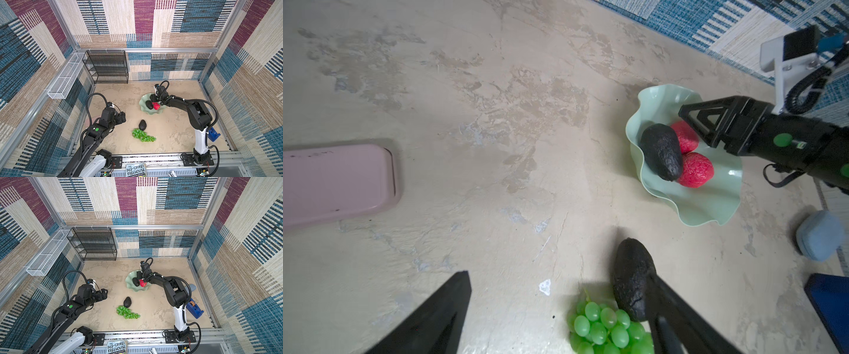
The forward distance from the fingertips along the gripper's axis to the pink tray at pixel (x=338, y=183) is 4.3 inches.
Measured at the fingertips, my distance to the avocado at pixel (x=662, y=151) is 11.6 inches.
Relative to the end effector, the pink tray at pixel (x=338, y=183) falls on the left.
